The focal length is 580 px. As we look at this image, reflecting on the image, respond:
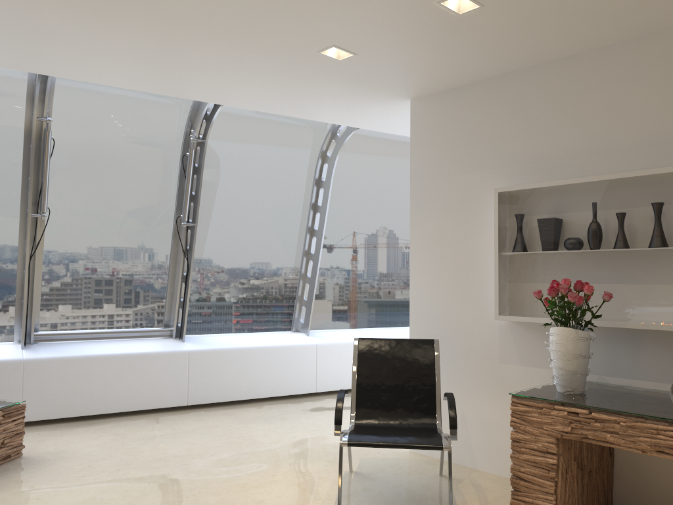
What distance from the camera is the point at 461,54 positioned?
3920mm

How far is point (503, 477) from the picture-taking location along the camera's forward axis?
4.13 metres

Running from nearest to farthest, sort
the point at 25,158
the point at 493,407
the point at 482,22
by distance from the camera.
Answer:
the point at 482,22, the point at 493,407, the point at 25,158

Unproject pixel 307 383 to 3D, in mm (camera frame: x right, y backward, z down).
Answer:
(-337, -6861, 1536)

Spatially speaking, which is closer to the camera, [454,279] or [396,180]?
[454,279]

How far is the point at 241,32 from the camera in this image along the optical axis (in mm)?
3603

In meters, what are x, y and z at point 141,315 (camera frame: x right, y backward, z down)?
(-2.13, -6.36, 0.69)

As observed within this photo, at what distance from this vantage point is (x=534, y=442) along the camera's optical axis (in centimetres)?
317

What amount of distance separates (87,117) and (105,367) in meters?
2.43

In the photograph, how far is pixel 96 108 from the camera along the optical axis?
218 inches

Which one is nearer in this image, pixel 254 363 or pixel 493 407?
pixel 493 407

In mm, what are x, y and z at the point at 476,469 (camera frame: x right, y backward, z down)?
(1029, -4294, 1595)

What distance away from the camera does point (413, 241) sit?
189 inches

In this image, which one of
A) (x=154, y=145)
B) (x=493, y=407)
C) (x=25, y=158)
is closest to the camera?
(x=493, y=407)

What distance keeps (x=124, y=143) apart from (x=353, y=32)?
10.4 feet

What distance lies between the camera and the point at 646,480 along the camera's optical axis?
11.4 ft

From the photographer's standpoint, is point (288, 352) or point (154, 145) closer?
point (154, 145)

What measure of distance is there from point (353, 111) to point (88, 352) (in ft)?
11.4

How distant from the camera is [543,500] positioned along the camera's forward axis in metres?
3.11

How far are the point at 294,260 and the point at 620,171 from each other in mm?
4207

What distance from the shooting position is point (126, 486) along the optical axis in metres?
3.86

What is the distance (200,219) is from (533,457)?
440 cm

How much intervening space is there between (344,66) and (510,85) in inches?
47.6
